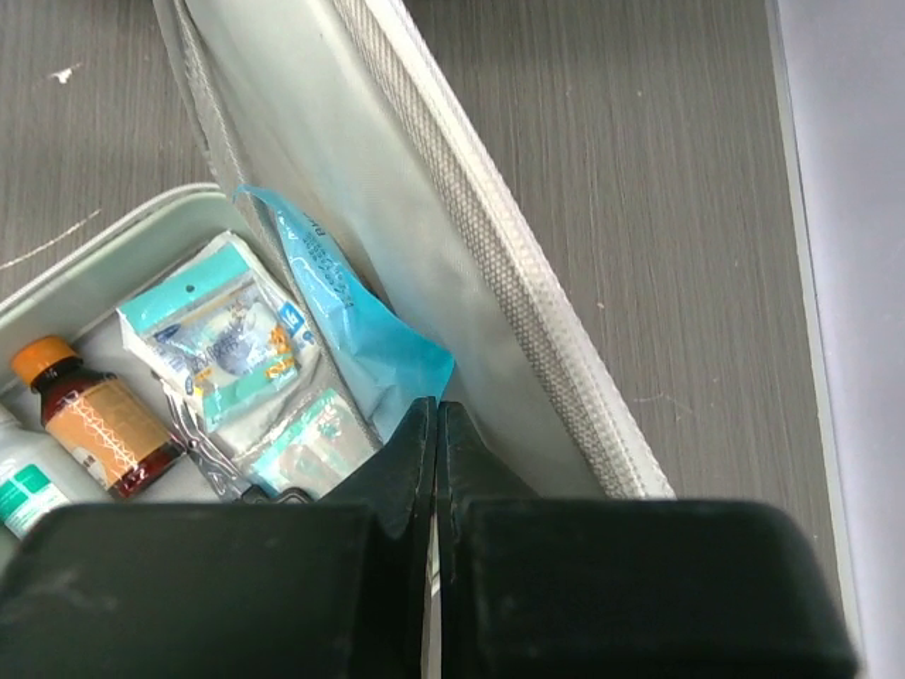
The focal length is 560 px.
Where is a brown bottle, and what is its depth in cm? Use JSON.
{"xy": [92, 413], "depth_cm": 29.9}
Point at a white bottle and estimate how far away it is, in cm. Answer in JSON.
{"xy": [43, 480], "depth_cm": 28.9}
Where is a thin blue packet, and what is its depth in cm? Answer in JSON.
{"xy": [390, 367], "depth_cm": 14.5}
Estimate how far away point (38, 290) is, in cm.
27.2
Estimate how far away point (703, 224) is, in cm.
48.7
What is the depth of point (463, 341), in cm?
12.8
